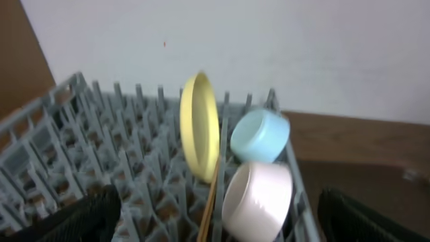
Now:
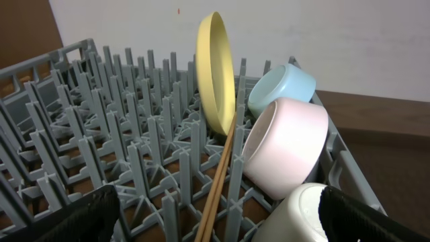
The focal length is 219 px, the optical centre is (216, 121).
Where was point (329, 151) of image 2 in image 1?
[296, 204]
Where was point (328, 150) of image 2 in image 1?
[296, 204]
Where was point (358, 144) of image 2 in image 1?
[328, 176]
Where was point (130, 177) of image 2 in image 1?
[125, 228]
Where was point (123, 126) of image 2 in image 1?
[116, 170]
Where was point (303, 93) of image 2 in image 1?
[277, 143]
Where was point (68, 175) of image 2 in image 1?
hidden
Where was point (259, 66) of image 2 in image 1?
[242, 93]
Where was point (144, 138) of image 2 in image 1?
[137, 183]
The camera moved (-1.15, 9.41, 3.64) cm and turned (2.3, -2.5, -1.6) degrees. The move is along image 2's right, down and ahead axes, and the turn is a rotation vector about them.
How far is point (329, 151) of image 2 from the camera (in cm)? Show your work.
Same point in image 1: (296, 204)
Lens distortion: small
With the camera's turn undone = (296, 204) rotated by (-2.3, 2.5, 1.6) degrees = (306, 218)
Shift in y = 218 - 151 = 67 px
Pixels from centre = 218 - 121 = 97 px
Depth = (focal length · move down - pixels from centre · move ahead) / shift = (219 · 9.41 - 97 · 3.64) / 67 = (2060.79 - 353.08) / 67 = 1707.71 / 67 = 25.5 cm
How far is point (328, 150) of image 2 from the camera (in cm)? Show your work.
Same point in image 1: (296, 204)
Lens distortion: small
With the camera's turn undone = (296, 204) rotated by (-2.3, 2.5, 1.6) degrees = (306, 218)
Shift in y = 218 - 150 = 68 px
Pixels from centre = 218 - 121 = 97 px
Depth = (focal length · move down - pixels from centre · move ahead) / shift = (219 · 9.41 - 97 · 3.64) / 68 = (2060.79 - 353.08) / 68 = 1707.71 / 68 = 25.1 cm
